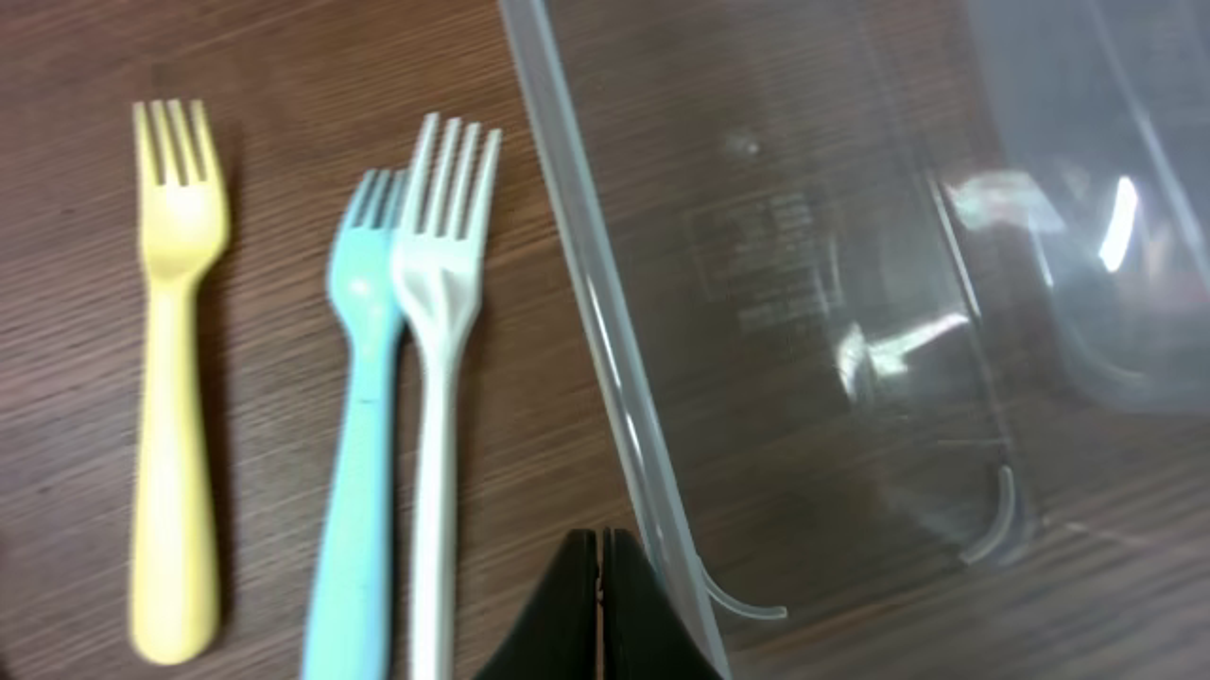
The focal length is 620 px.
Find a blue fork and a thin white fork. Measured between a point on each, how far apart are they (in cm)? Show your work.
Blue fork: at (346, 652), depth ≈ 16.5 cm
Thin white fork: at (439, 244), depth ≈ 17.9 cm
Difference across the image ≈ 11.5 cm
Depth difference = 17.9 − 16.5 = 1.4 cm
Total distance = √(difference across the image² + depth difference²) = √(11.5² + 1.4²) = 11.6 cm
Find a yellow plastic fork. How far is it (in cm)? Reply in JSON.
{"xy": [182, 197], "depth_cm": 18.6}
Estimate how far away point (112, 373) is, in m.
0.18
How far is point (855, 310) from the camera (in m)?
0.19
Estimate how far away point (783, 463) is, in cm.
18.2
